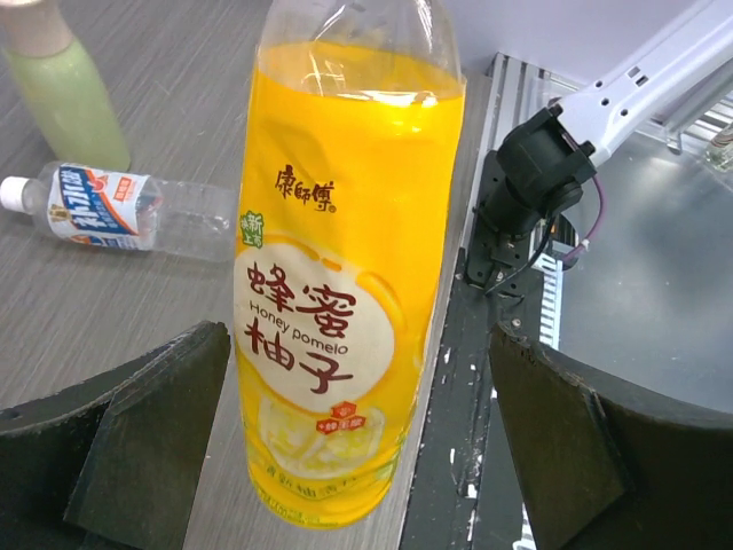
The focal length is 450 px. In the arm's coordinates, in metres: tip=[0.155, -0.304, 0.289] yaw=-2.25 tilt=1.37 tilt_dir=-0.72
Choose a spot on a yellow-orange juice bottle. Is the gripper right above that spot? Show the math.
Yellow-orange juice bottle: pixel (357, 97)
Spot straight below the gripper: (357, 332)
Gap right in the image ≈ -0.015 m
Gap up in the image ≈ 0.019 m
Image right, in the arm's axes = (cos(yaw), sin(yaw)) = (cos(-2.25), sin(-2.25)) = (-0.628, -0.778)
Image up, in the arm's axes = (-sin(yaw), cos(yaw)) = (0.778, -0.628)
Move = gap right × image right + gap up × image up = -0.015 × (-0.628, -0.778) + 0.019 × (0.778, -0.628) = (0.024, 0.000) m
Goal = tip + move = (0.155, -0.304) + (0.024, 0.000) = (0.179, -0.304) m
Distance to move = √(0.024² + 0.000²) = 0.024 m
Lined up (within 0.02 m)? 0.024 ≥ 0.02, so no
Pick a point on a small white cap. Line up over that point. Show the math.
Small white cap: pixel (12, 188)
Spot straight below the gripper: (357, 332)
Gap right in the image ≈ -0.262 m
Gap up in the image ≈ 0.194 m
Image right, in the arm's axes = (cos(yaw), sin(yaw)) = (cos(-2.25), sin(-2.25)) = (-0.628, -0.778)
Image up, in the arm's axes = (-sin(yaw), cos(yaw)) = (0.778, -0.628)
Move = gap right × image right + gap up × image up = -0.262 × (-0.628, -0.778) + 0.194 × (0.778, -0.628) = (0.315, 0.082) m
Goal = tip + move = (0.155, -0.304) + (0.315, 0.082) = (0.470, -0.222) m
Distance to move = √(0.315² + 0.082²) = 0.325 m
Already lined up (within 0.02 m)? 0.325 ≥ 0.02, so no
